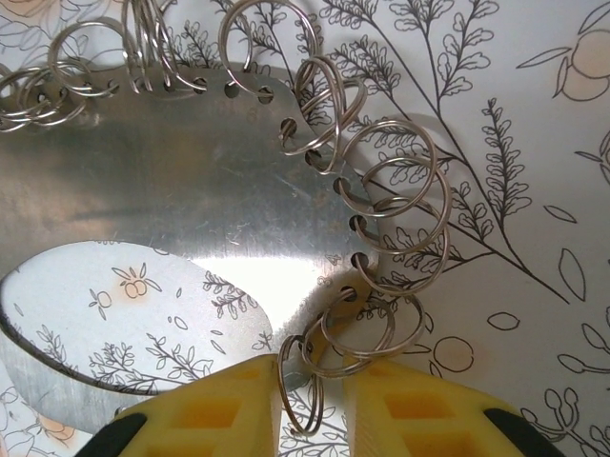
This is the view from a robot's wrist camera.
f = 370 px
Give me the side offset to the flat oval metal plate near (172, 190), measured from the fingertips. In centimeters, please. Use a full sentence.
The lateral move that lines the hand up with the flat oval metal plate near (172, 190) is 4.0 centimeters left.

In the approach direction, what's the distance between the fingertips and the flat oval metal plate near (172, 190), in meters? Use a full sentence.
The approach-axis offset between the TCP and the flat oval metal plate near (172, 190) is 0.033 meters.

